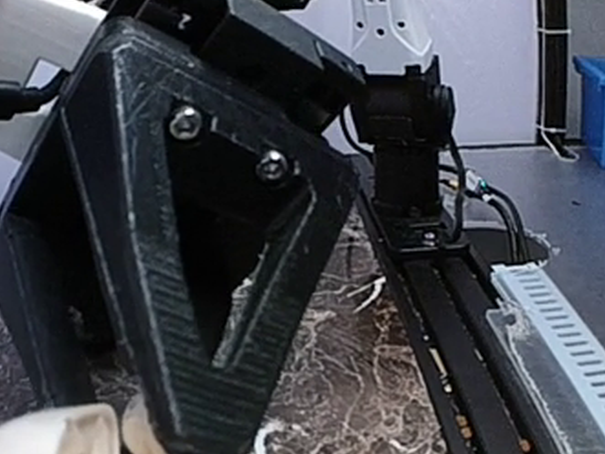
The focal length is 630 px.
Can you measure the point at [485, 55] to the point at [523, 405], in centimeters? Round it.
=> Around 55 cm, point to point.
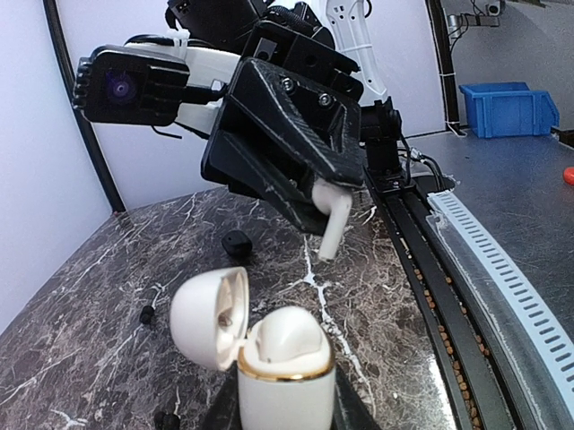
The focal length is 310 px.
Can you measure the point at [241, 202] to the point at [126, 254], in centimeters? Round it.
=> Around 26 cm, point to point.
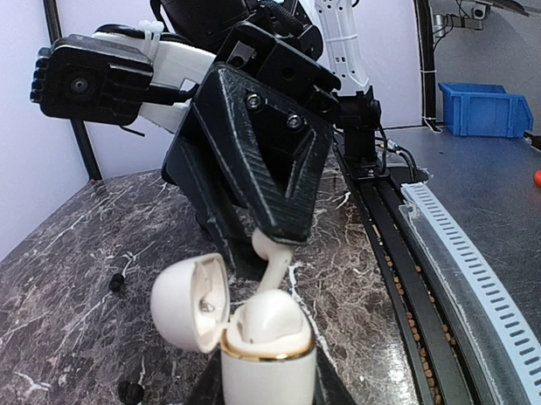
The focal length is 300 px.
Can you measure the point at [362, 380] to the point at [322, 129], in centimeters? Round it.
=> Around 19 cm, point to point.
